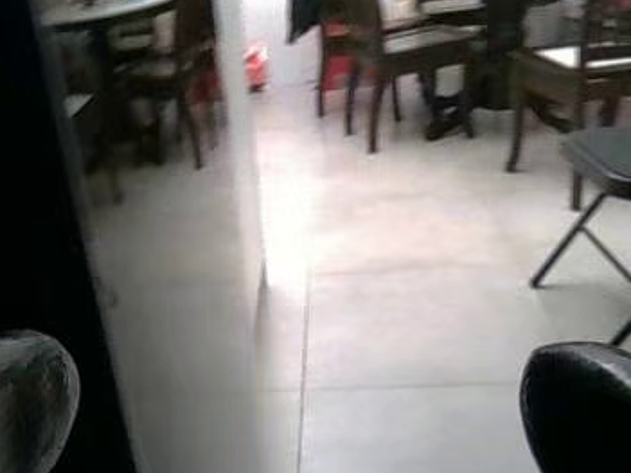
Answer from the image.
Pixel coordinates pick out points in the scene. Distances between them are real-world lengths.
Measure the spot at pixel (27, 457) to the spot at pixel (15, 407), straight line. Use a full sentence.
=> Going straight from the spot at pixel (27, 457) to the spot at pixel (15, 407) covers 1.0 cm.
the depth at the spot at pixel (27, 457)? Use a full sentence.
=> Along the camera's viewing axis, the spot at pixel (27, 457) is 8.5 cm out.
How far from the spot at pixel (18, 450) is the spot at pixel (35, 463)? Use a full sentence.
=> The Euclidean distance from the spot at pixel (35, 463) to the spot at pixel (18, 450) measures 0.8 cm.
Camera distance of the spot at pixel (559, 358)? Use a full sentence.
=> Looking through the camera, the spot at pixel (559, 358) is about 10.1 cm away.
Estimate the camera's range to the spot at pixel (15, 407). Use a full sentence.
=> The distance from the camera to the spot at pixel (15, 407) is 7.8 cm.
